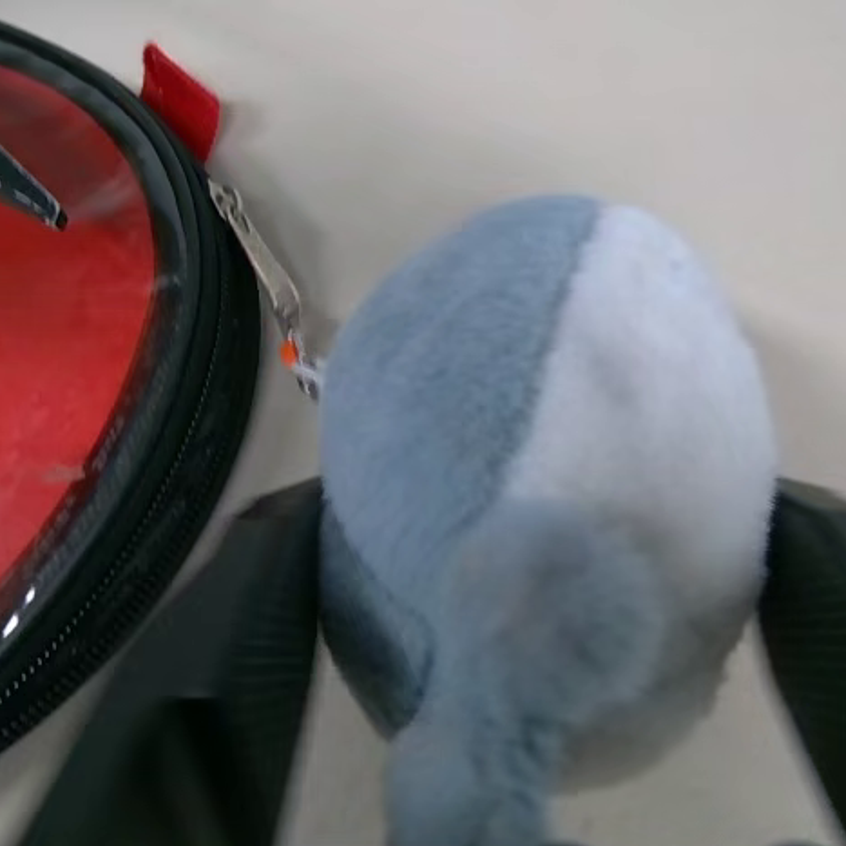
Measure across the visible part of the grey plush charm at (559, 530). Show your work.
True size ≈ 5.1 cm
Opposite edges: (322, 528), (767, 533)
Size in the image = √((767 − 322)² + (533 − 528)²) = 445 px
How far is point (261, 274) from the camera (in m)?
0.164
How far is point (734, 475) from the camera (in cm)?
7.9
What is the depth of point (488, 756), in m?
0.062
